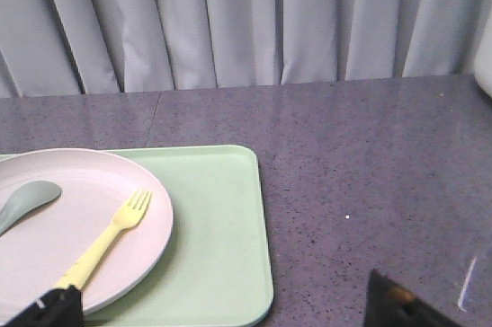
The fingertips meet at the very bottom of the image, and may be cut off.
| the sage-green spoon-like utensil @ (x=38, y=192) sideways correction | left 0.191 m |
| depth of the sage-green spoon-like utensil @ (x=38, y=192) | 0.476 m |
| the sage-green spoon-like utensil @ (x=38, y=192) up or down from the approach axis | down |
